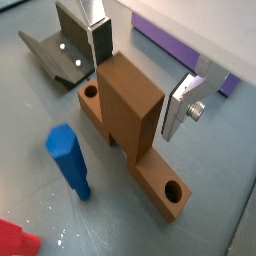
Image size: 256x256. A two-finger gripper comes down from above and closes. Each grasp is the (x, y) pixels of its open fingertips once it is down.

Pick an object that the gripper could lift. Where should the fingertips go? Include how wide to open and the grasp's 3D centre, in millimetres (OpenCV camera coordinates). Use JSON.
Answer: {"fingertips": [[48, 181], [92, 145]], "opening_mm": 43, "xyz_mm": [-48, 23, 138]}

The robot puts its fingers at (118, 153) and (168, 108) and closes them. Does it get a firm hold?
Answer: Yes

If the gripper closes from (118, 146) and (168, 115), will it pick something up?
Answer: Yes

